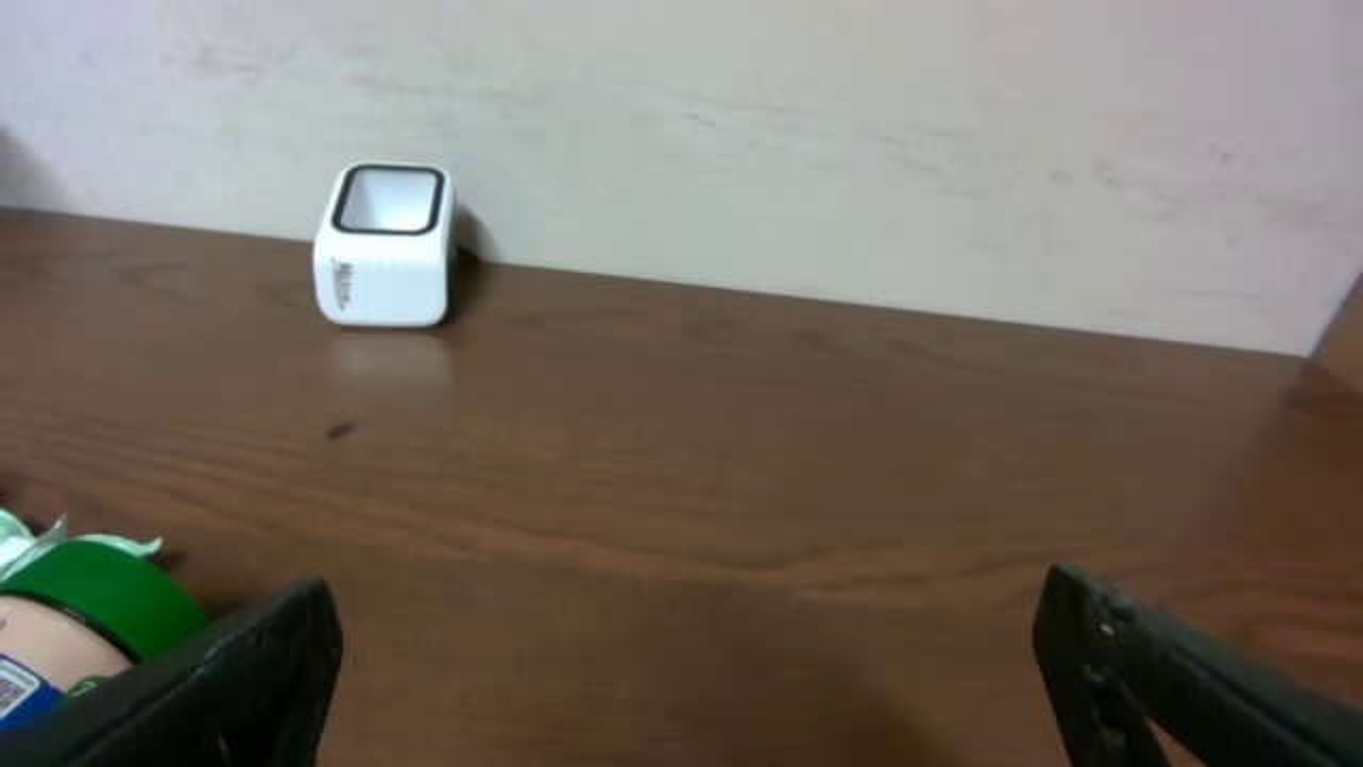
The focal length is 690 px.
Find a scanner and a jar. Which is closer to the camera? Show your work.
Scanner: at (384, 243), depth ≈ 45.8 cm
Jar: at (77, 608), depth ≈ 20.3 cm
Compare the depths: 20.3 < 45.8
Closer: jar
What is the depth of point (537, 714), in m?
0.257
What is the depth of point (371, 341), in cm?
47.1
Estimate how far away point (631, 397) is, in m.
0.445
